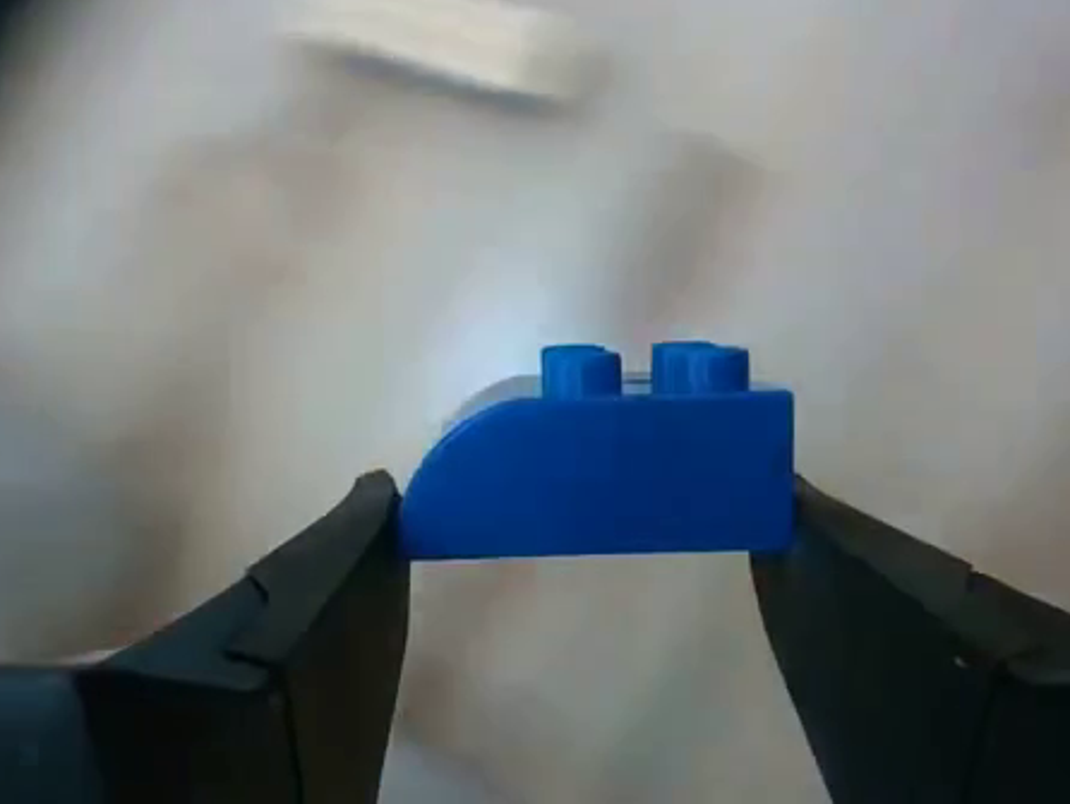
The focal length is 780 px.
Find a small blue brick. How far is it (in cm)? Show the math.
Location: (581, 469)
Endpoints: (428, 454), (790, 445)
Size in pixels = √((790 − 428)² + (454 − 445)²) = 362 px
Actual size ≈ 4.2 cm
Distance from the camera = focal length × actual size ÷ size in pixels = 780 × 4.2 ÷ 362 = 9.0 cm
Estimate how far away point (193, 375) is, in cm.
23.0
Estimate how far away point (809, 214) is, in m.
0.21
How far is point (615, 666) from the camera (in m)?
0.21
